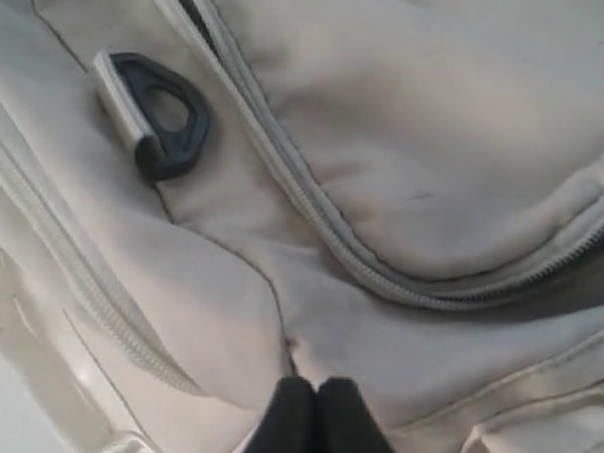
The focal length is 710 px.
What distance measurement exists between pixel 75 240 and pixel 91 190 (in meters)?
0.01

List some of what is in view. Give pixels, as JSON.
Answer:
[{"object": "D-ring", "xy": [157, 107]}]

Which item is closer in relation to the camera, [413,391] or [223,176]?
[413,391]

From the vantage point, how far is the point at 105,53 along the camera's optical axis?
0.725 ft

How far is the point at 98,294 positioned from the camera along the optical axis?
0.19 meters

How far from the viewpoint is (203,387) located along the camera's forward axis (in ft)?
0.62

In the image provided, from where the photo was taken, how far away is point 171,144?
0.21 m

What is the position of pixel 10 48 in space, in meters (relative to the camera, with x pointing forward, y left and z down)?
(0.221, 0.089, -0.055)

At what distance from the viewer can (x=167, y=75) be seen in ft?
0.76

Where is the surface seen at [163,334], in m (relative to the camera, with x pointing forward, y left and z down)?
(0.183, 0.036, 0.028)

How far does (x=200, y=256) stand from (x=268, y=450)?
0.10 meters

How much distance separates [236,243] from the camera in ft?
0.63

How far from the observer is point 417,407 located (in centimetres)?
17.2

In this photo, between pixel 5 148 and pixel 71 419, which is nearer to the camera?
pixel 5 148

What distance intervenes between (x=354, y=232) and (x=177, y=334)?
0.222 feet

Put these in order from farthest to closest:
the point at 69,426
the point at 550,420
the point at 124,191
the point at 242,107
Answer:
1. the point at 69,426
2. the point at 242,107
3. the point at 124,191
4. the point at 550,420

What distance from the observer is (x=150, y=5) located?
0.805ft

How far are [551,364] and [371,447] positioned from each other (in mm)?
98
